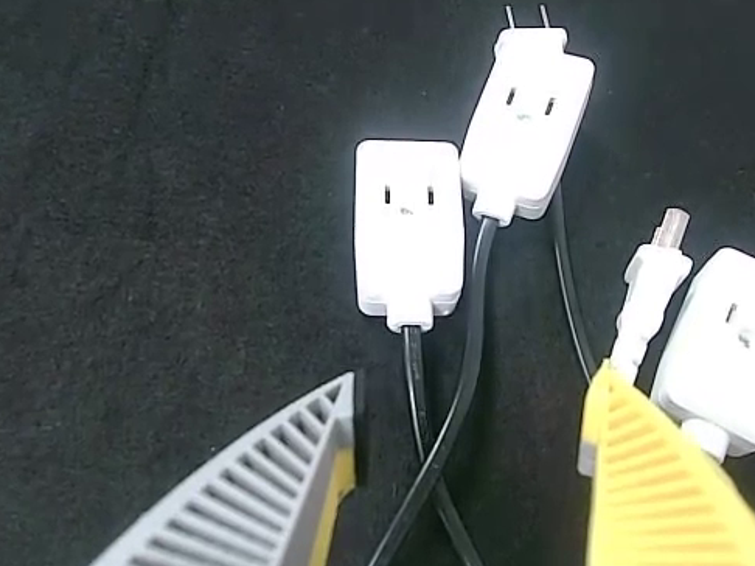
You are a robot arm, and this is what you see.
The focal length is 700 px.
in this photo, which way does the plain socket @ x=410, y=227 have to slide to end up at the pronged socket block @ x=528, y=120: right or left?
right
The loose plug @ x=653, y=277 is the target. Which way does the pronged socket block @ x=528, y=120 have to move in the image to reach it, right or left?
right
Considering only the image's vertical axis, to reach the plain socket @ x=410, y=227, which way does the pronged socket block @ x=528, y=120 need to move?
down
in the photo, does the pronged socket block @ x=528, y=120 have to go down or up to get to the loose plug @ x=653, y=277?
down
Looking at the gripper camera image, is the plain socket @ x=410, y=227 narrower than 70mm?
yes
